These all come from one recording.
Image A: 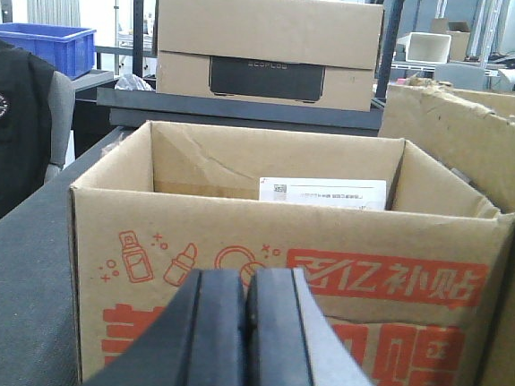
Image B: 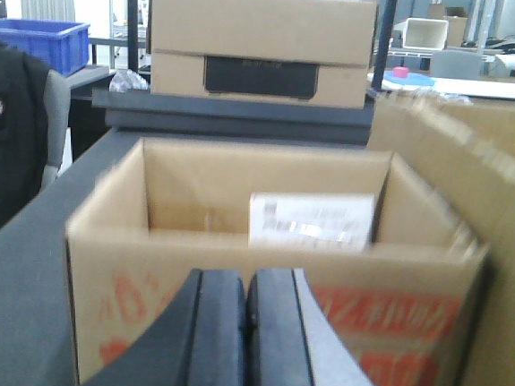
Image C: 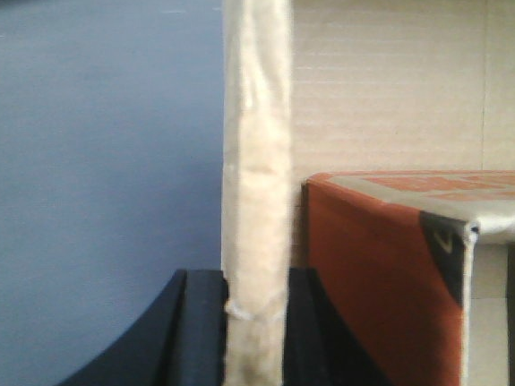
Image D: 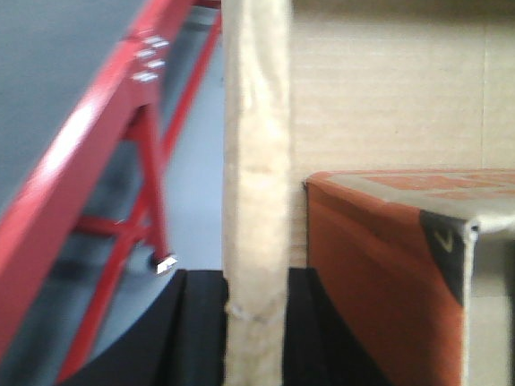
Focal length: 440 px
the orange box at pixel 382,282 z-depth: 139 mm
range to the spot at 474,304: 257 mm
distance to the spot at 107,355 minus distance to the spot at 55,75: -559 mm
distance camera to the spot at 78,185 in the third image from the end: 638 mm
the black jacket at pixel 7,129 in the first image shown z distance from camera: 1018 mm
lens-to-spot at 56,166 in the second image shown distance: 1096 mm
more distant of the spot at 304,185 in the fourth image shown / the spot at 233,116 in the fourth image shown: The spot at 304,185 in the fourth image shown
